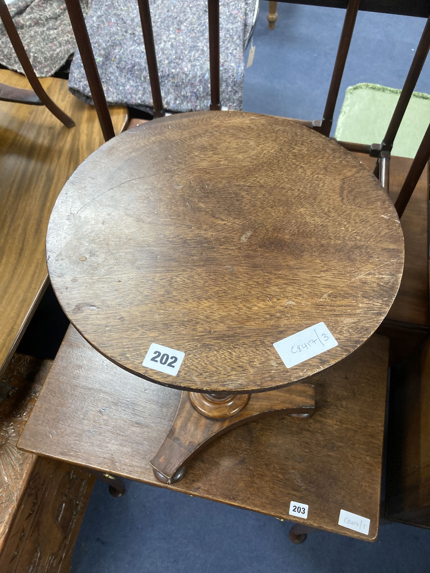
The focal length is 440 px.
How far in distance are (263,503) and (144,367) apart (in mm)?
502

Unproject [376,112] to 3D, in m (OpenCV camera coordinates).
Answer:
(0.64, -0.69, 1.74)

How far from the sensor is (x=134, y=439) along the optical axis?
97 cm

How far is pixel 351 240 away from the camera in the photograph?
69 cm

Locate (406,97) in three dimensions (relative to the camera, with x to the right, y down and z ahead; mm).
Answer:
(480, -475, 1104)

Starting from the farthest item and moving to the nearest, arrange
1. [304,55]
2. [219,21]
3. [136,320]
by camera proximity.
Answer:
[304,55] > [219,21] > [136,320]

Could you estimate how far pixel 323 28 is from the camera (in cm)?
233

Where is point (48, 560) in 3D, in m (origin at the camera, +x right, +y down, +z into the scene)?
(-0.41, 0.67, 1.08)

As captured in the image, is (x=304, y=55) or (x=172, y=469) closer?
(x=172, y=469)

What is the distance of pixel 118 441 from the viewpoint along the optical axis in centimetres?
97

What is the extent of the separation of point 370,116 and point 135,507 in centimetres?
162

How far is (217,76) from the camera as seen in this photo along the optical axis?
1.16 metres

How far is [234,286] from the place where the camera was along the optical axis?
66 cm

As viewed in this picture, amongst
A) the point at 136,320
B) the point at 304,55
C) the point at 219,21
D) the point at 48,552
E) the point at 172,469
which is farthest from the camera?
the point at 304,55

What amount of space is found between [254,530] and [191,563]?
187 mm

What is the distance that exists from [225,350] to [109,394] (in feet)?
1.69

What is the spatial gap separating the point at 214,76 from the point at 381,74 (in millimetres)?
1341

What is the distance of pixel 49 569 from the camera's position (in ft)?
3.58

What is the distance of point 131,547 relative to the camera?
119 centimetres

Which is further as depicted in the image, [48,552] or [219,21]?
[219,21]

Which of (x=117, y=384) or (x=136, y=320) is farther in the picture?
(x=117, y=384)

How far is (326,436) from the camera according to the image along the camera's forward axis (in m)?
0.97

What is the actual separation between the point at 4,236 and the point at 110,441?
2.15 ft
